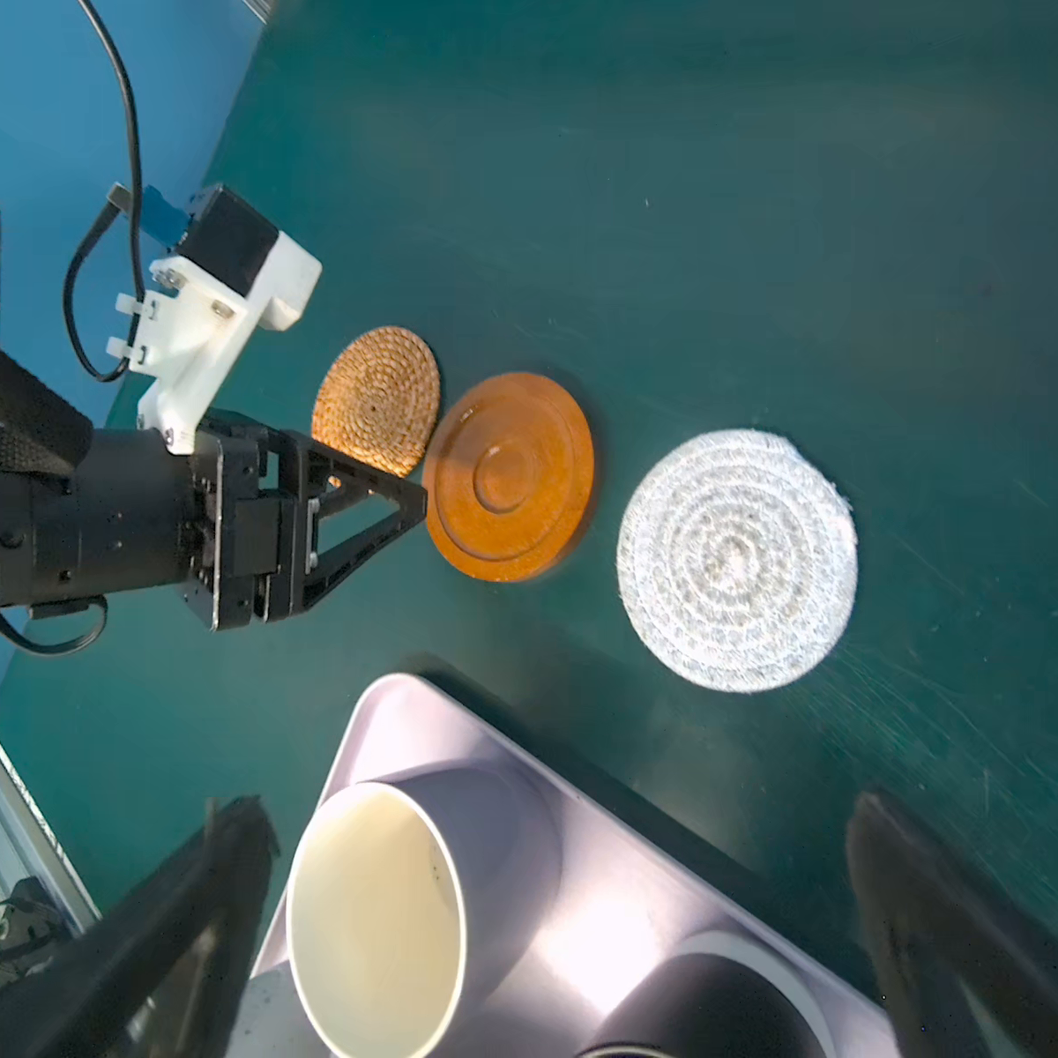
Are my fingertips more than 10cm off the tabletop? yep
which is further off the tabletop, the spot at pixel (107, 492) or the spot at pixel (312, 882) the spot at pixel (107, 492)
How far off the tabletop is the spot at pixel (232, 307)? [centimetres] roughly 16.1cm
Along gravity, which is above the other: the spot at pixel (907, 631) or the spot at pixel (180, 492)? the spot at pixel (180, 492)
